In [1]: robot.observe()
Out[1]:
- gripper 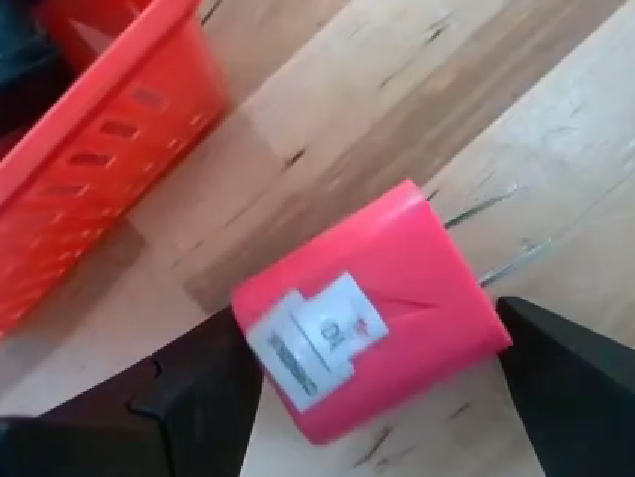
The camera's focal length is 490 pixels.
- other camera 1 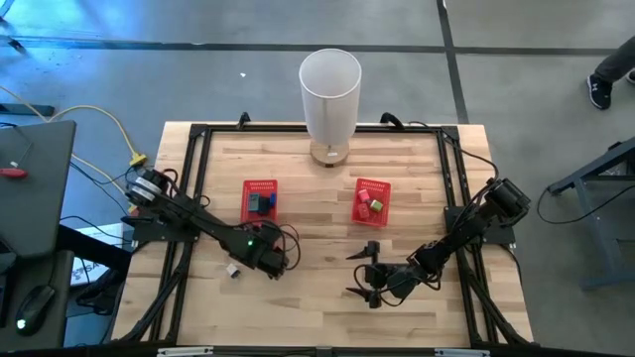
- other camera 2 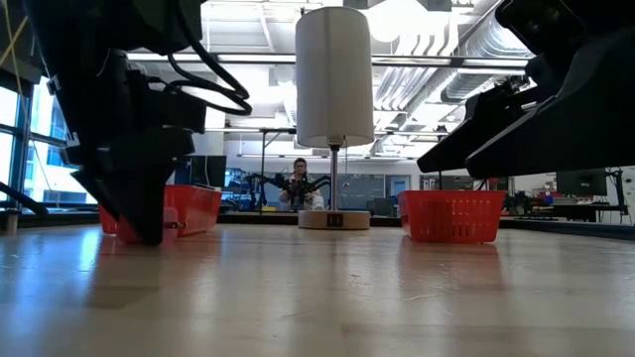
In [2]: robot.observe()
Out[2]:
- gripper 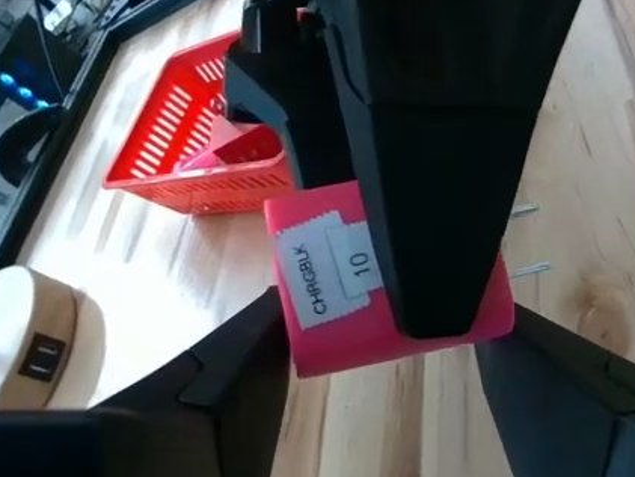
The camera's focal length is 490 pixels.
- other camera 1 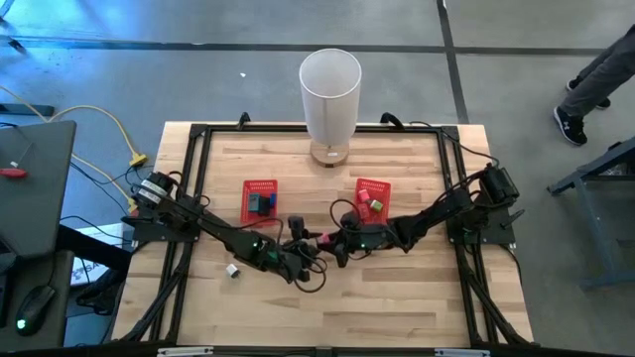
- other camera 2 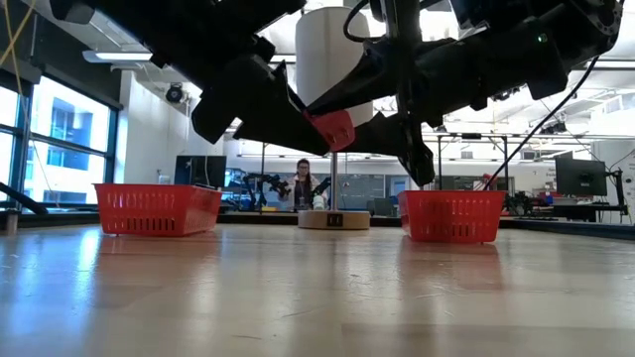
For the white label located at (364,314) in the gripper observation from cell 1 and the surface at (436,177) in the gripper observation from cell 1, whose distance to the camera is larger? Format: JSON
{"result": "surface at (436,177) in the gripper observation from cell 1"}
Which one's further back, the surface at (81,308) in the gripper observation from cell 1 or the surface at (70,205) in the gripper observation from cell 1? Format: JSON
{"result": "surface at (81,308) in the gripper observation from cell 1"}
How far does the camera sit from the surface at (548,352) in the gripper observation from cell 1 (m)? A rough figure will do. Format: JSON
{"result_m": 0.08}
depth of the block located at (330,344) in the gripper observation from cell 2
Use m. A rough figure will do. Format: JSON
{"result_m": 0.08}
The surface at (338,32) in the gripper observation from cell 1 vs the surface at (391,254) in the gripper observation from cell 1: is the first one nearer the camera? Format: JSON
{"result": false}
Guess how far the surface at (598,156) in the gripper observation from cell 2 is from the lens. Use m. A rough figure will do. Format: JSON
{"result_m": 0.20}
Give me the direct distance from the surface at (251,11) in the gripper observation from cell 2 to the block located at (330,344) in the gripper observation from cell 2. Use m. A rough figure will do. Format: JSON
{"result_m": 0.10}
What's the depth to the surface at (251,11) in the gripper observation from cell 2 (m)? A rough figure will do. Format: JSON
{"result_m": 0.13}
